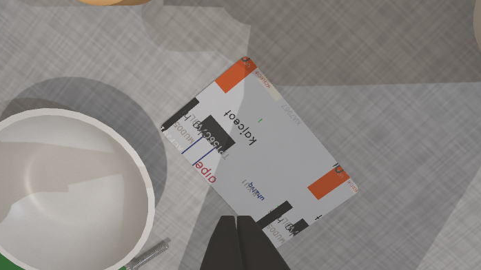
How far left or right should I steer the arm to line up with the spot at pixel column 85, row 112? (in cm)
7 cm left, approximately.

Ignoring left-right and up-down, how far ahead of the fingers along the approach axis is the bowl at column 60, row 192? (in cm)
About 6 cm, forward only.

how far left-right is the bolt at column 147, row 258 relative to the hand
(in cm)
Roughly 4 cm left.

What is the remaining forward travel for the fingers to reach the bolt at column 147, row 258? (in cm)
I'd say 6 cm.

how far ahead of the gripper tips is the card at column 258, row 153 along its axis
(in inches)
Close to 2 in.

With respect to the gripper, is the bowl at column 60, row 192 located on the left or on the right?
My answer: left.

